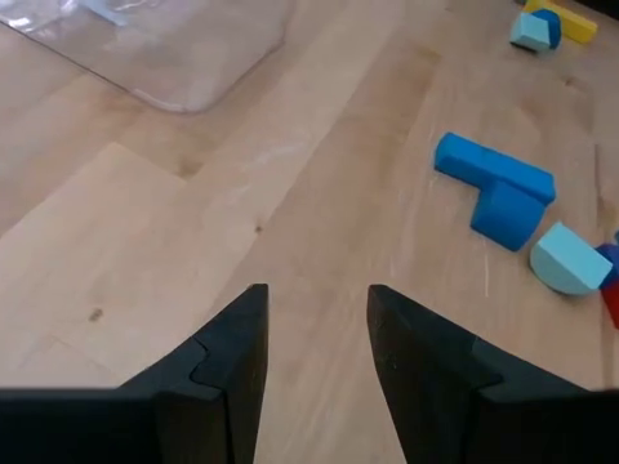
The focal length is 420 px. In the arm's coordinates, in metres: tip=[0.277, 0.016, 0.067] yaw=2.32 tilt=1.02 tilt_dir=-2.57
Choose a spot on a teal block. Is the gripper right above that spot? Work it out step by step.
Teal block: at (570, 266)
Spot straight below the gripper: (253, 392)
Error right in the image ≈ 0.166 m
Error up in the image ≈ 0.071 m
Image right, in the arm's axes = (cos(yaw), sin(yaw)) = (cos(2.32), sin(2.32)) = (-0.681, 0.732)
Image up, in the arm's axes = (-sin(yaw), cos(yaw)) = (-0.732, -0.681)
Move = error right * image right + error up * image up = 0.166 * (-0.681, 0.732) + 0.071 * (-0.732, -0.681) = (-0.165, 0.073) m
Goal = tip + move = (0.277, 0.016) + (-0.165, 0.073) = (0.112, 0.089) m
Distance to move = sqrt((-0.165)^2 + 0.073^2) = 0.180 m
Lined up (within 0.02 m)? 0.180 >= 0.02, so no
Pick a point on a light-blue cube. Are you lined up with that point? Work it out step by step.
Light-blue cube: at (533, 30)
Spot straight below the gripper: (253, 392)
Error right in the image ≈ 0.246 m
Error up in the image ≈ 0.335 m
Image right, in the arm's axes = (cos(yaw), sin(yaw)) = (cos(2.32), sin(2.32)) = (-0.681, 0.732)
Image up, in the arm's axes = (-sin(yaw), cos(yaw)) = (-0.732, -0.681)
Move = error right * image right + error up * image up = 0.246 * (-0.681, 0.732) + 0.335 * (-0.732, -0.681) = (-0.413, -0.048) m
Goal = tip + move = (0.277, 0.016) + (-0.413, -0.048) = (-0.136, -0.032) m
Distance to move = sqrt((-0.413)^2 + (-0.048)^2) = 0.416 m
Lined up (within 0.02 m)? 0.416 >= 0.02, so no
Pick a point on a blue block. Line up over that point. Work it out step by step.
Blue block: at (467, 160)
Spot straight below the gripper: (253, 392)
Error right in the image ≈ 0.127 m
Error up in the image ≈ 0.144 m
Image right, in the arm's axes = (cos(yaw), sin(yaw)) = (cos(2.32), sin(2.32)) = (-0.681, 0.732)
Image up, in the arm's axes = (-sin(yaw), cos(yaw)) = (-0.732, -0.681)
Move = error right * image right + error up * image up = 0.127 * (-0.681, 0.732) + 0.144 * (-0.732, -0.681) = (-0.192, -0.005) m
Goal = tip + move = (0.277, 0.016) + (-0.192, -0.005) = (0.085, 0.011) m
Distance to move = sqrt((-0.192)^2 + (-0.005)^2) = 0.192 m
Lined up before the move (within 0.02 m)? 0.192 >= 0.02, so no
